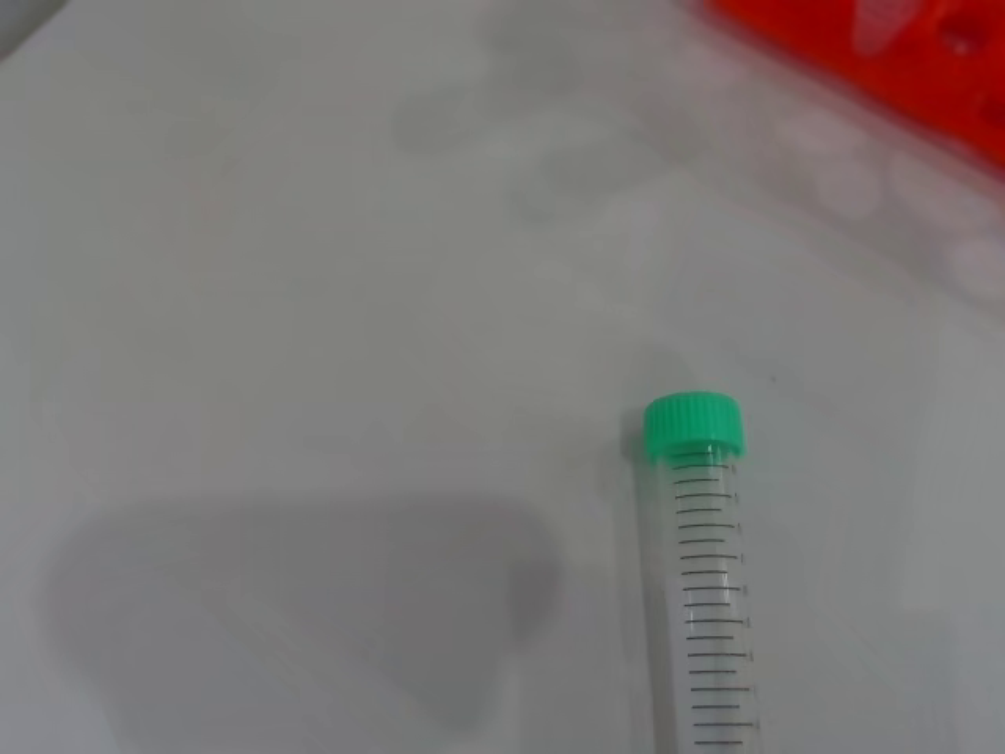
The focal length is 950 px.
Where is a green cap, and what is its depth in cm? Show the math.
Pixel: (685, 423)
Opposite edges: (644, 427), (741, 422)
Apparent span = sqrt((741 - 644)^2 + (427 - 422)^2) = 97 px
Real span: about 2.1 cm
Depth = focal length * real span / apparent span = 950 * 2.1 / 97 = 20.6 cm
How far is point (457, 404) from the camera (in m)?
0.23
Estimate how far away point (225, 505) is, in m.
0.22
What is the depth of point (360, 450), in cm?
22.3
